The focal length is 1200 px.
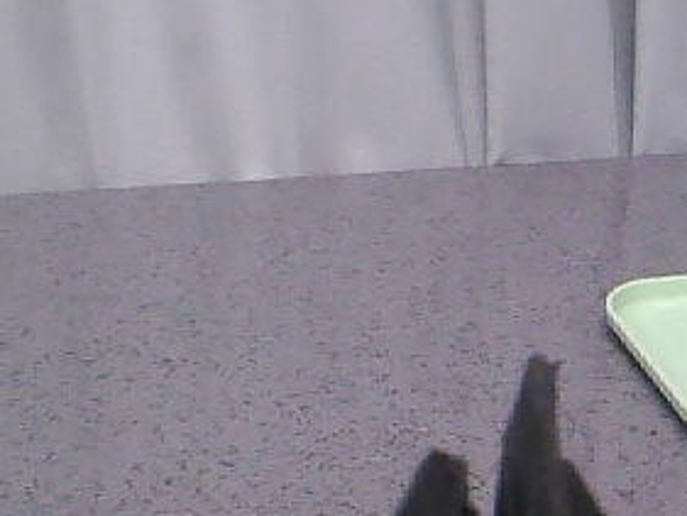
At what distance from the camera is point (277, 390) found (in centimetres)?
55.3

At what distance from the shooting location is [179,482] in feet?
1.59

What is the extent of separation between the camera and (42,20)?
76.6 centimetres

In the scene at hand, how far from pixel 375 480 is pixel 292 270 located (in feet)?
0.72

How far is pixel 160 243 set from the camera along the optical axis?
2.359 feet

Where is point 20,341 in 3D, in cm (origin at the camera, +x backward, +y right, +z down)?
(-60.8, -15.3, 4.0)

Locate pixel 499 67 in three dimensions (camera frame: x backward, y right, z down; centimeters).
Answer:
(-80.8, 10.6, -13.0)

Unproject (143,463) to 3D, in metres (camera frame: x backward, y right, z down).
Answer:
(-0.500, -0.080, 0.083)

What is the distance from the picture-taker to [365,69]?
2.639 ft

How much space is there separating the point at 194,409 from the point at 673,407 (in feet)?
0.69

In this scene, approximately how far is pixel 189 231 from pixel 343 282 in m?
0.12

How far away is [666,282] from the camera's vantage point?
61.4cm

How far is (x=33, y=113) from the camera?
78.7 cm

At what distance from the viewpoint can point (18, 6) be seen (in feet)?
2.49

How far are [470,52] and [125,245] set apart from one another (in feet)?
0.86

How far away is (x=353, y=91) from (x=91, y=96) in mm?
165

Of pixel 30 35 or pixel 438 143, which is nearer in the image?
pixel 30 35

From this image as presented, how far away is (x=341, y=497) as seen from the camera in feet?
1.54

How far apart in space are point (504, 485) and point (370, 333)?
47.5 cm
